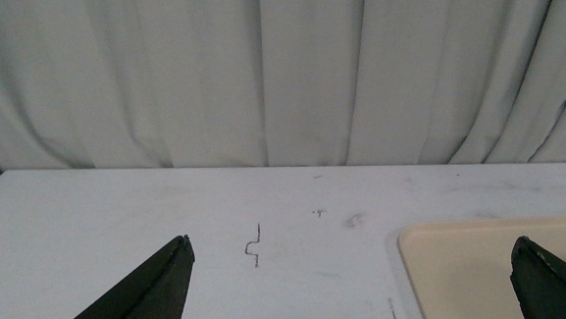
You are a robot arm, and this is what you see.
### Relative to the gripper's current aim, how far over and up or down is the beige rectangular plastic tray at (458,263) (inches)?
Right: 6.2 inches and down: 9.8 inches

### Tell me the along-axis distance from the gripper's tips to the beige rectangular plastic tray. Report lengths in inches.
~9.3 inches

